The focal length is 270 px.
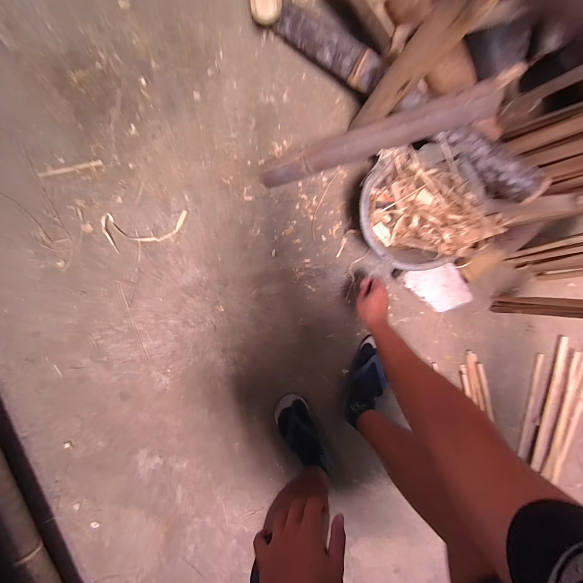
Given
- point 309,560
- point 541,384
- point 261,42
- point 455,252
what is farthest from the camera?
point 541,384

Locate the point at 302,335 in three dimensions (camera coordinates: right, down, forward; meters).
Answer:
(0.033, 0.133, 0.820)

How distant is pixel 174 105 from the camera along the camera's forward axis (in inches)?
27.66

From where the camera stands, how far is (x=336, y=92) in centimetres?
68.8

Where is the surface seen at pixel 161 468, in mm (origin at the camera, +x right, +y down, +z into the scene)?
(-414, 562, 868)

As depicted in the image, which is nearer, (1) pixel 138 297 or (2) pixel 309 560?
(2) pixel 309 560

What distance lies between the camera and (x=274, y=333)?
80.2cm

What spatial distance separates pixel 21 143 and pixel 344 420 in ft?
3.904

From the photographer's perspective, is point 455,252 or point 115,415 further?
point 115,415

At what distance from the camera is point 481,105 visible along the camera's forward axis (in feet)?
1.610

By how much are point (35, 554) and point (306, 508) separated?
0.979 meters

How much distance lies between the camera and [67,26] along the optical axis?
669 millimetres

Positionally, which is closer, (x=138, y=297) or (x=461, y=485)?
(x=461, y=485)

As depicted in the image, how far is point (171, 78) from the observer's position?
2.264ft

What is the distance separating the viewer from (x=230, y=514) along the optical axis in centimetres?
91.8

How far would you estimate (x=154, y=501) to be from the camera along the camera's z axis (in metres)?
0.888

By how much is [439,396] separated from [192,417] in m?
0.715

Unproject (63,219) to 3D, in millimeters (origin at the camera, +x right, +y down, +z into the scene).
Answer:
(-648, -205, 775)

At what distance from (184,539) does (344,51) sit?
1.462m

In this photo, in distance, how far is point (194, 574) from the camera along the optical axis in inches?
37.22

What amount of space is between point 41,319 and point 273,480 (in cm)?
86.9

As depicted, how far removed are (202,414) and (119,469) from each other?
357 mm

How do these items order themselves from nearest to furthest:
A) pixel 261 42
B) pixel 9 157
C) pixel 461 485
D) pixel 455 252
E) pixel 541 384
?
pixel 461 485
pixel 455 252
pixel 261 42
pixel 9 157
pixel 541 384
